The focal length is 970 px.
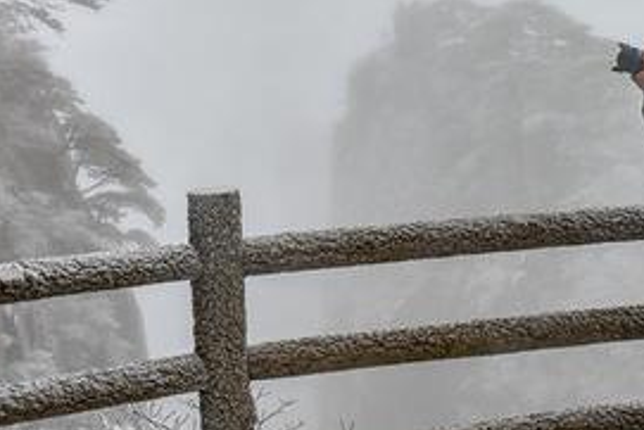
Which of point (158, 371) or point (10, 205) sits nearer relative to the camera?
point (158, 371)

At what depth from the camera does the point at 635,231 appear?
380cm

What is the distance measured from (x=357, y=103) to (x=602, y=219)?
66.6m

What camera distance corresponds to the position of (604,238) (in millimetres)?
3661

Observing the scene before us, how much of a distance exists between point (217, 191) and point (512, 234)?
112 centimetres

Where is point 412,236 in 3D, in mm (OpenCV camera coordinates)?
(339, 76, 3610)

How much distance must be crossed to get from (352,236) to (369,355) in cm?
44

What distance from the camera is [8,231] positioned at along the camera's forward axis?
21.1m

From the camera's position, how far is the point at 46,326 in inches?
896

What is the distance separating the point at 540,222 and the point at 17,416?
195 centimetres

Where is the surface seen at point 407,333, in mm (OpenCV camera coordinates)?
(322, 435, 3637)

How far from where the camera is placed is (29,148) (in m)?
23.4

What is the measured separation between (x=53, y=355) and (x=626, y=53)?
20.2 m

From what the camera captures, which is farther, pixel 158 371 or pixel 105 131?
pixel 105 131

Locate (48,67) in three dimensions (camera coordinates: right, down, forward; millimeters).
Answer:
(-6979, -3822, 25207)

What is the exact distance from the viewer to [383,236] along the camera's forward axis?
3.58 metres

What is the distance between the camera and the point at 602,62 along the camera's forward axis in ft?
148

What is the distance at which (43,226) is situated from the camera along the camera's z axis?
2170cm

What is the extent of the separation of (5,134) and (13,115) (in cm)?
71

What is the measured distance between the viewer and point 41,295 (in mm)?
3308
